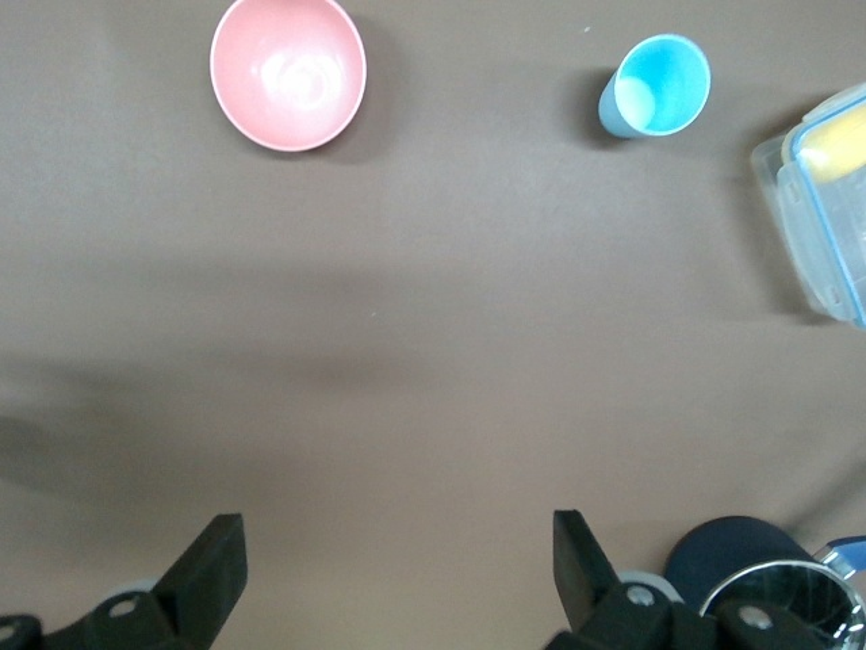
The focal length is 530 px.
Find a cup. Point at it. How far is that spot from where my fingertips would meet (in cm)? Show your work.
Where the fingertips would meet: pixel (401, 517), depth ~ 16.4 cm
Cup: pixel (656, 94), depth ~ 48.3 cm
Ahead = object depth - fingertip depth = 48.3 - 16.4 = 31.9 cm
Right of the fingertips ~ 21.6 cm
Down from the fingertips ~ -27.6 cm
Total distance = sqrt(ahead**2 + right**2 + down**2) = sqrt(31.9**2 + 21.6**2 + (-27.6)**2) = 47.4 cm
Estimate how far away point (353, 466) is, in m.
0.571
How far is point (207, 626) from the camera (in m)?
0.124
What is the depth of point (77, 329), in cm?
54.3
